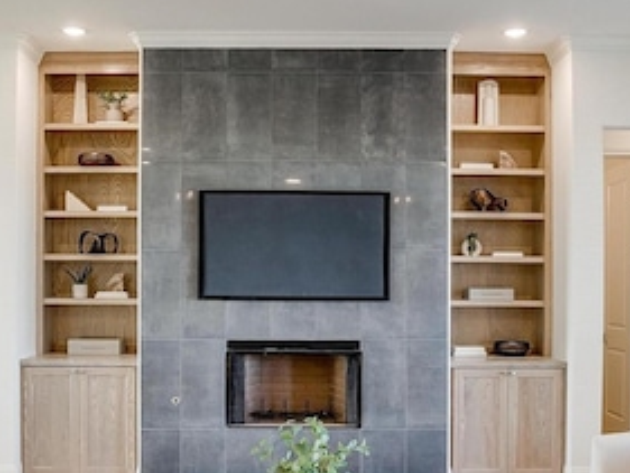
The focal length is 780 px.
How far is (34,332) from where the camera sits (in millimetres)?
5221

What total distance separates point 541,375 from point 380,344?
1.07m

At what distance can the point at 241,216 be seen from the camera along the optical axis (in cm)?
498

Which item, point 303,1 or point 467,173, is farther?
point 467,173

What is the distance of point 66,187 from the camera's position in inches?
220

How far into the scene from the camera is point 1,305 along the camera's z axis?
4900 millimetres

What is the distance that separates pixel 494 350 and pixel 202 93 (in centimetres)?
264

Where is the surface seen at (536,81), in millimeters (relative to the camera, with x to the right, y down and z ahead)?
(1576, -1086, 5771)

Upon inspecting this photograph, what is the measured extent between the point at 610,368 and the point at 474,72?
2795 mm

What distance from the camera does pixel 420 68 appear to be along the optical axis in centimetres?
513

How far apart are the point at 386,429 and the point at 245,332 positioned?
1098 millimetres

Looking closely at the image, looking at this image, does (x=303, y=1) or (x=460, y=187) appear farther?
(x=460, y=187)

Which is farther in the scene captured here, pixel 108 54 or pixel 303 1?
pixel 108 54

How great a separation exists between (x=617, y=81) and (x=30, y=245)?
3958mm

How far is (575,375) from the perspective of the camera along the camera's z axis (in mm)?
4953

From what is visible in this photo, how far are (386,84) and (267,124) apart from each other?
0.80 m

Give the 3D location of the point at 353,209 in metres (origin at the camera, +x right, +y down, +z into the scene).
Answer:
(0.24, -0.16, 5.03)

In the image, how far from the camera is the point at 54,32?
499 centimetres

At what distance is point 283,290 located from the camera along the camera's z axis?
4.99 m

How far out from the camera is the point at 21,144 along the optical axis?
16.6 ft

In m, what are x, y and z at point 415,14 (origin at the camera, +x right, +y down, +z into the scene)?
(0.58, -1.27, 4.70)
